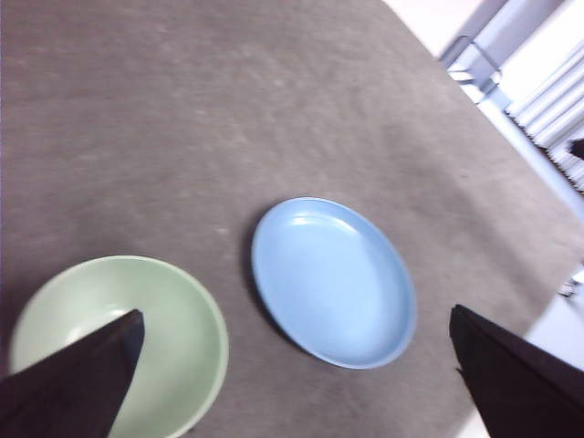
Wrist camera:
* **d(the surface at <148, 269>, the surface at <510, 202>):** 69cm
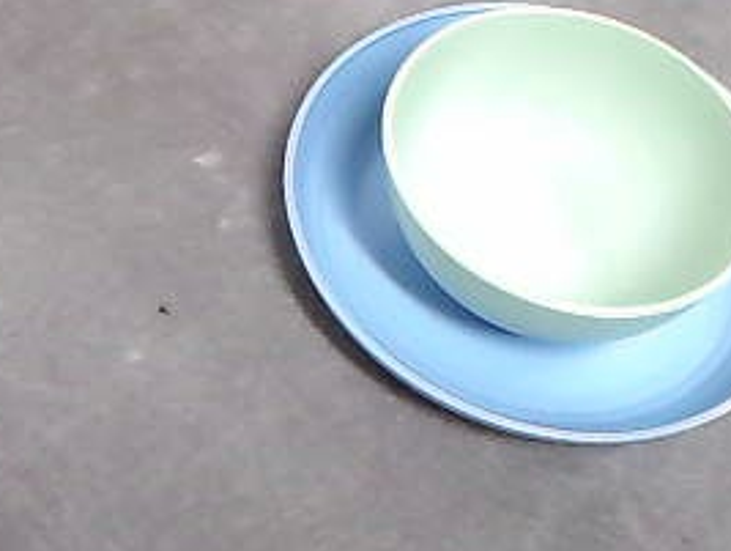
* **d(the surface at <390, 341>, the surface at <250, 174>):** 9cm
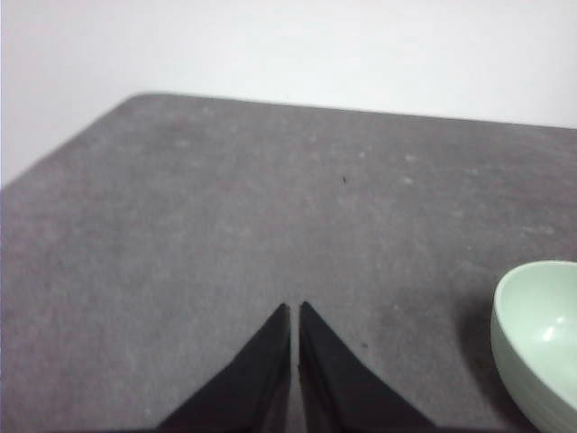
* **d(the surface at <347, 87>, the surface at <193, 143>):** 30cm
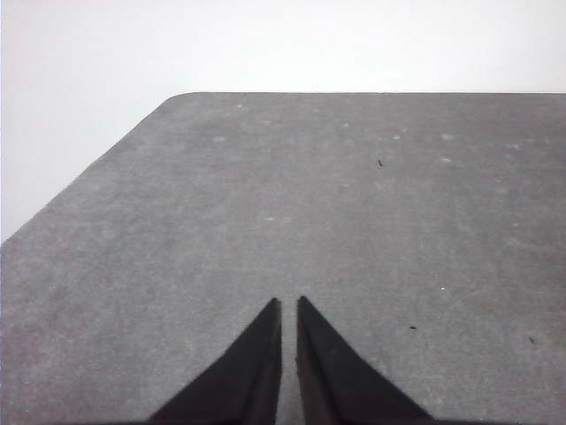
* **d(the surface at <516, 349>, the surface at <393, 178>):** 22cm
